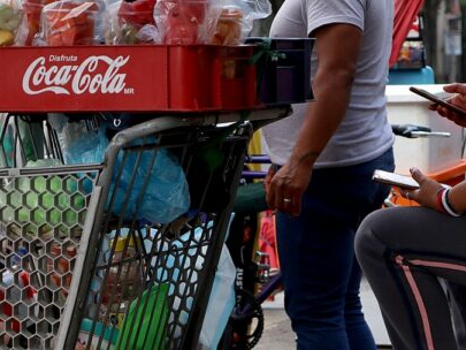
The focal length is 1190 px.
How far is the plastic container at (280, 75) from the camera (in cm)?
305.9
